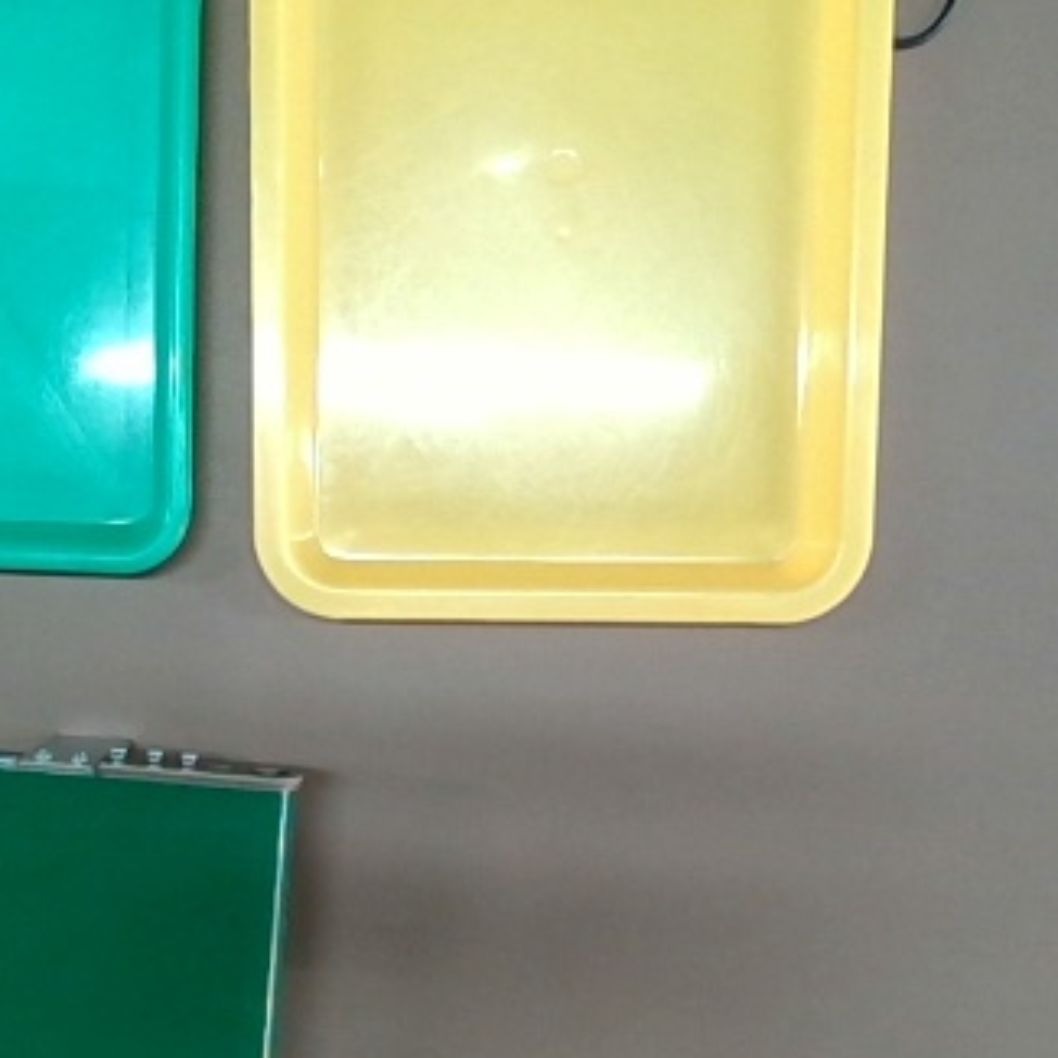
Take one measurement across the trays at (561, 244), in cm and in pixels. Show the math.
Real span ≈ 26.8 cm
Edge pixels: (252, 244), (883, 244)
Apparent span = 883 − 252 = 631 px
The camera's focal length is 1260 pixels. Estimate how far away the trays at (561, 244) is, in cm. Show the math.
Depth = focal length × real span / apparent span = 1260 × 26.8 / 631 = 53.5 cm
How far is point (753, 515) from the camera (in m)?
0.565
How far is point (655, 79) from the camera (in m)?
0.546
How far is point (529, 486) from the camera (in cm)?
56.4
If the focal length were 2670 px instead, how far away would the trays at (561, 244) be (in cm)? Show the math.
Depth = focal length × real span / apparent span = 2670 × 26.8 / 631 = 113.4 cm
